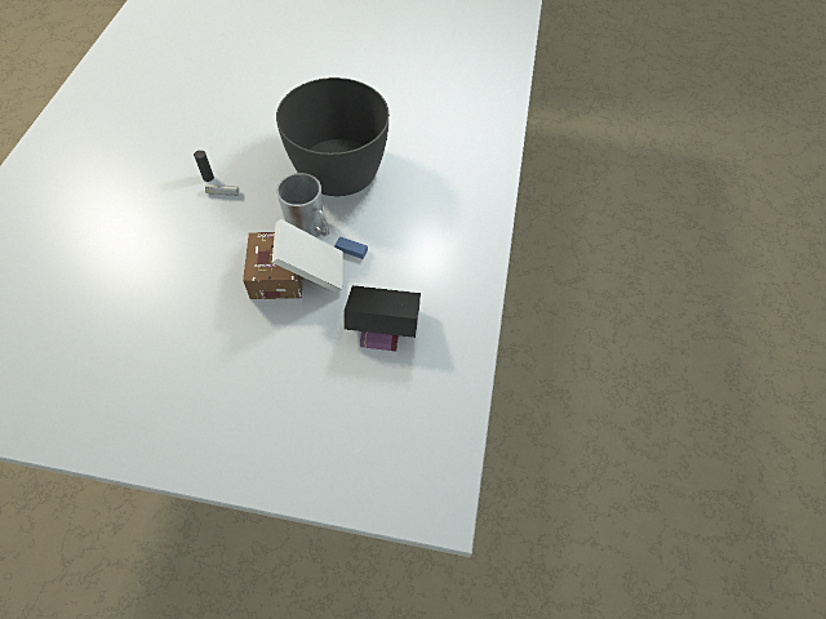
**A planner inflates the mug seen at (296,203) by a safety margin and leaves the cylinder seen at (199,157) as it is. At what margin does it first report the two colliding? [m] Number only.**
0.21

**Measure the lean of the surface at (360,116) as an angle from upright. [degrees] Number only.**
12

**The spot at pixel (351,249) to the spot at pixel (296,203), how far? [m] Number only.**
0.16

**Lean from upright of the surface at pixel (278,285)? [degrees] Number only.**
2

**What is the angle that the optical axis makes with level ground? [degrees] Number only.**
59

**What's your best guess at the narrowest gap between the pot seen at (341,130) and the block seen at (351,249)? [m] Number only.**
0.12

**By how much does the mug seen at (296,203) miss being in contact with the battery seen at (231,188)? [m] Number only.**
0.14

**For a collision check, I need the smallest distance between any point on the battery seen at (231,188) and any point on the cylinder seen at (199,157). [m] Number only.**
0.02

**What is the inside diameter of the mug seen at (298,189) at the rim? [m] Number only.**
0.08

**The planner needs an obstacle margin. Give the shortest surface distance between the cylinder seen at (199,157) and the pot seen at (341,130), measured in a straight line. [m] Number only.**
0.17

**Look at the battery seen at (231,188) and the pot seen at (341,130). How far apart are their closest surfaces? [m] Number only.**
0.13

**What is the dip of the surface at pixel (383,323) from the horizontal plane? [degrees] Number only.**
67

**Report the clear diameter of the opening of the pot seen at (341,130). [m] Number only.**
0.23

